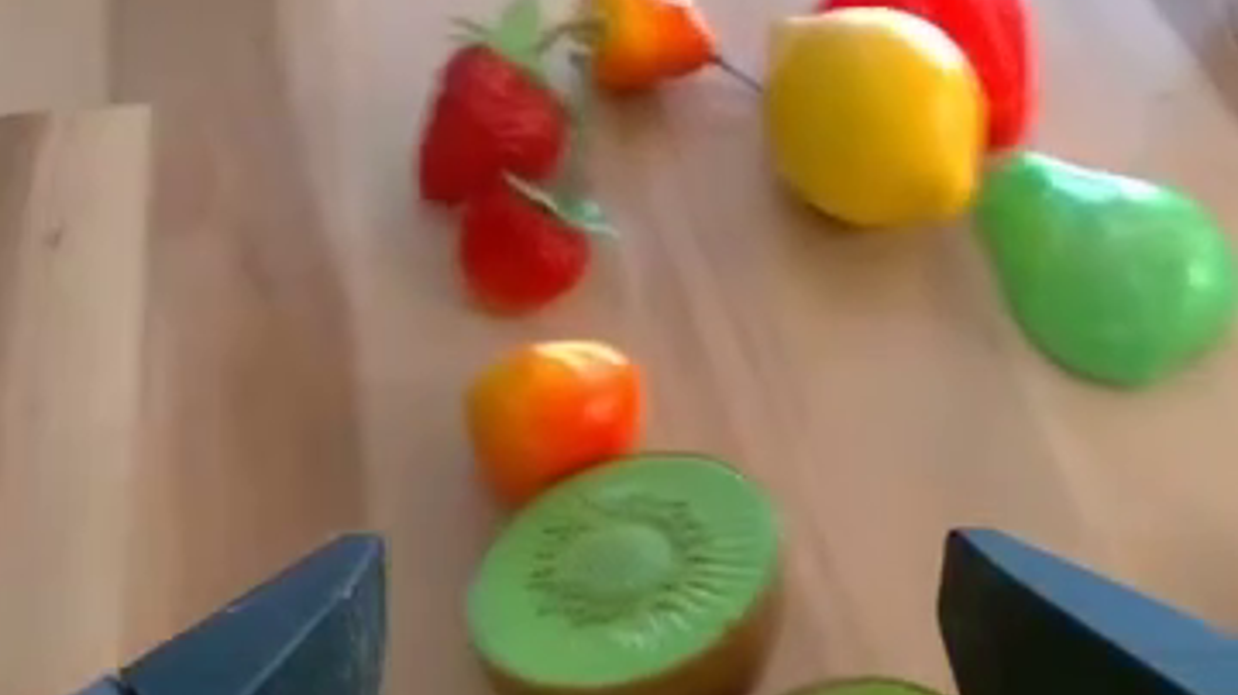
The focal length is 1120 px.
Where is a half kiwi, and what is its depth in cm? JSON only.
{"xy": [620, 603], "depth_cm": 16.4}
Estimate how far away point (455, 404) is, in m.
0.221
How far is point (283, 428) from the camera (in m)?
0.215
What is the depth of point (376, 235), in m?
0.244
